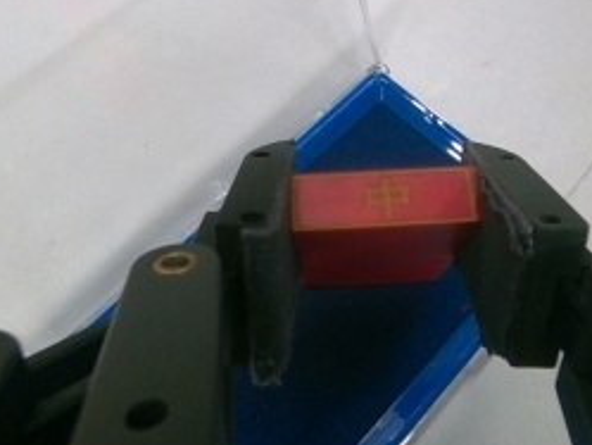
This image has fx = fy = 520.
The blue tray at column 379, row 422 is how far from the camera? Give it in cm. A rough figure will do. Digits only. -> 13
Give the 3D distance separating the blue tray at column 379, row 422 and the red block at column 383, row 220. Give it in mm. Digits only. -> 65
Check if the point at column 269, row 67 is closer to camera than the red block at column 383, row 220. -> no
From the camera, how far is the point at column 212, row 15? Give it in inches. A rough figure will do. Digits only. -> 8
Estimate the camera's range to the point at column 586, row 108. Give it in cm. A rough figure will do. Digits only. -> 18
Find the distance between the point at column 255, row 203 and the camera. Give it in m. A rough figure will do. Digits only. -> 0.09
